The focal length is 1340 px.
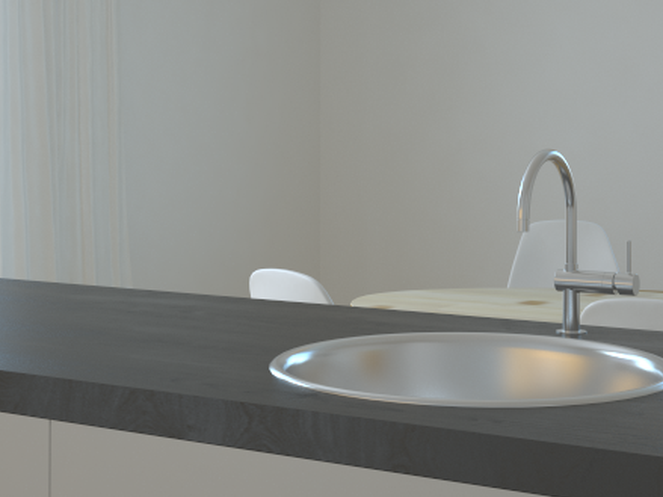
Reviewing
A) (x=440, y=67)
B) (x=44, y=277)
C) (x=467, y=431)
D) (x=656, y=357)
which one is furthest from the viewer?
(x=440, y=67)

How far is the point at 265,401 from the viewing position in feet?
3.87

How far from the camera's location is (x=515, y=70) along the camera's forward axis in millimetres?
5308

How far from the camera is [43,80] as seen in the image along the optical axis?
4.20 meters

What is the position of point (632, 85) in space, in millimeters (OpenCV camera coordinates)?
(1147, -622, 5061)

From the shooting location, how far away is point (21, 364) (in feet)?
4.45

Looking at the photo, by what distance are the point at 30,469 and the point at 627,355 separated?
2.03ft

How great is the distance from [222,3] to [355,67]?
0.77 m

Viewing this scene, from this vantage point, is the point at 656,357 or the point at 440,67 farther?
the point at 440,67

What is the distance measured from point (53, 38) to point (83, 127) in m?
0.33

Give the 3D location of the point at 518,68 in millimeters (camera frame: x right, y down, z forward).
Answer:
(750, -718, 5301)

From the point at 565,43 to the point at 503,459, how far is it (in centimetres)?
433

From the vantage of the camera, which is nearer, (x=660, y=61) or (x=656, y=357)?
(x=656, y=357)

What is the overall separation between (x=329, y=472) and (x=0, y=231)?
313cm

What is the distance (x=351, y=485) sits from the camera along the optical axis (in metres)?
1.12

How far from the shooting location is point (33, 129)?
165 inches

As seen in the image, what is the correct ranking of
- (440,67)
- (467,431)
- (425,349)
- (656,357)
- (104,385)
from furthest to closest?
(440,67) → (425,349) → (656,357) → (104,385) → (467,431)

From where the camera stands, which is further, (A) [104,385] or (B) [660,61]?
(B) [660,61]

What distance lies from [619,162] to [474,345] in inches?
147

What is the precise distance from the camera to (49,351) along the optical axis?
1.44m

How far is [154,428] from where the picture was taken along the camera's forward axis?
4.03 feet

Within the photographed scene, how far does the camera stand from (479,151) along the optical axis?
5.42 meters

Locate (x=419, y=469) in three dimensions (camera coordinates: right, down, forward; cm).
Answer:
(7, 17, 109)
